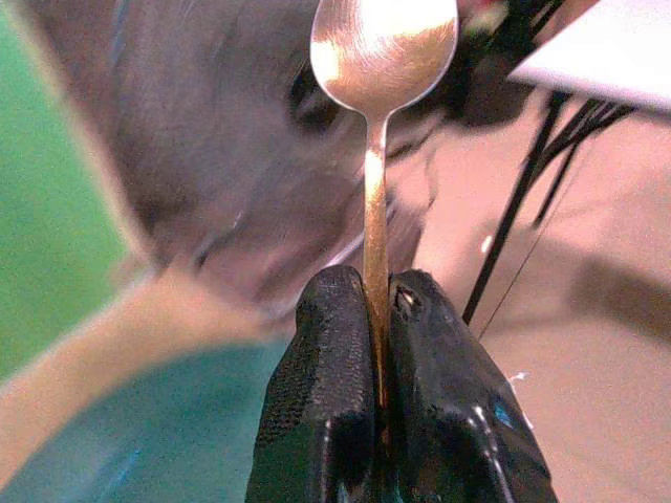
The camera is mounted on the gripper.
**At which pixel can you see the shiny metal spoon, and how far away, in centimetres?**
x=377, y=125, 12 cm

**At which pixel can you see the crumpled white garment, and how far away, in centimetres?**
can't see any crumpled white garment

